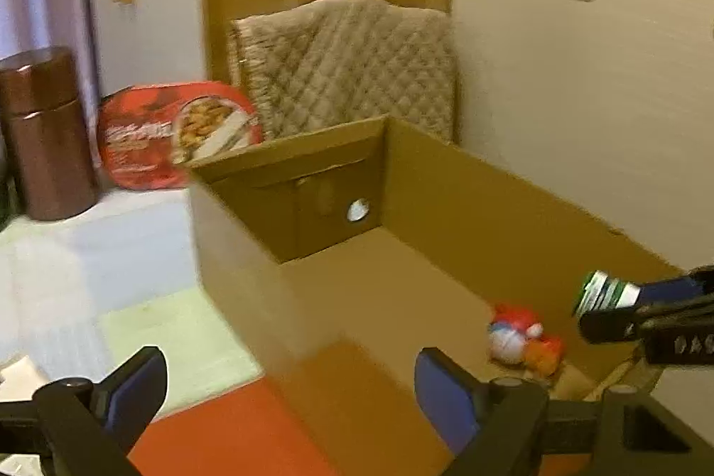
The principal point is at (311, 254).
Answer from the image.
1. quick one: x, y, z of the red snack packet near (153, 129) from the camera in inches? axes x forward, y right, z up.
(24.7, -6.7, 4.7)
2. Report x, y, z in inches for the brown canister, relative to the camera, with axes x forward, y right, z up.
(20.6, -11.2, 6.2)
